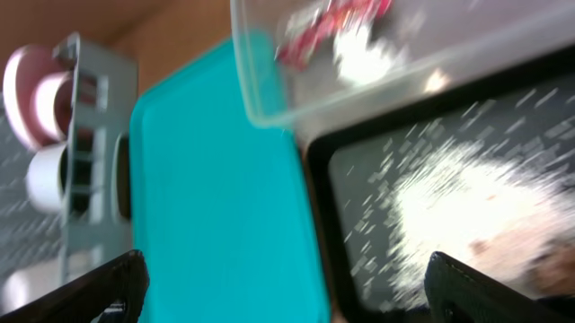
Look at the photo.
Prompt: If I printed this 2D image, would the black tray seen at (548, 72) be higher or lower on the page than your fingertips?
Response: Higher

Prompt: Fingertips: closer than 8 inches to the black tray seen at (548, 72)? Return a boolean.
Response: False

